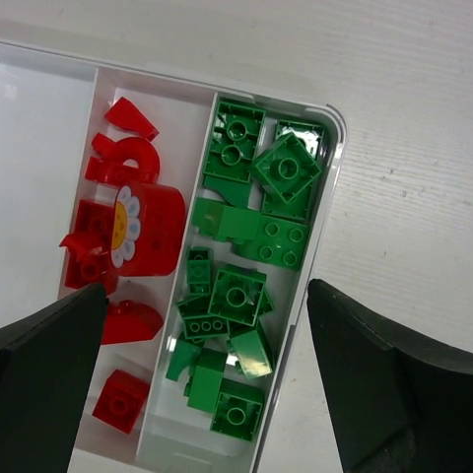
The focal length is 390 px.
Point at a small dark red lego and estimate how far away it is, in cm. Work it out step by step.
Position in the image: (124, 393)
Opposite edges: (110, 424), (132, 376)
Size in the image = √((132 - 110)² + (424 - 376)²) = 53 px
Real size ≈ 3.8 cm
Distance = focal length · real size / size in the image = 390 · 3.8 / 53 = 28.0 cm
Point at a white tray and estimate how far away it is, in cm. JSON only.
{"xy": [19, 108], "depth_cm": 29.3}
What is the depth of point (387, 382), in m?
0.077
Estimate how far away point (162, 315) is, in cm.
29.5
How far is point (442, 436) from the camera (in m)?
0.061
